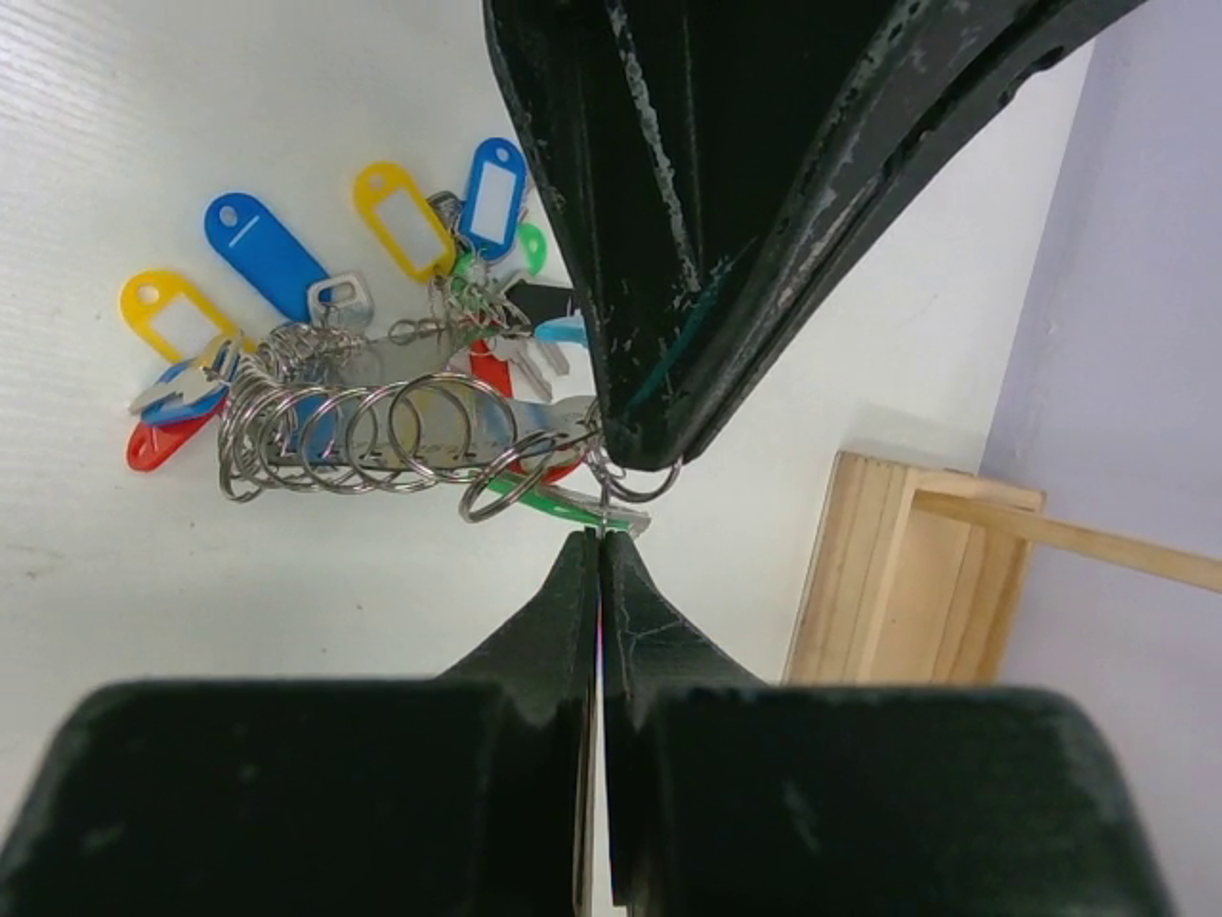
breadth of the yellow tag at (388,199): 23 mm.
depth of the yellow tag at (388,199): 269 mm.
the blue tag at (249,237) depth from viewpoint: 241 mm.
required jaw opening for the blue tag at (249,237): 21 mm.
the yellow tag at (388,199) estimated length: 43 mm.
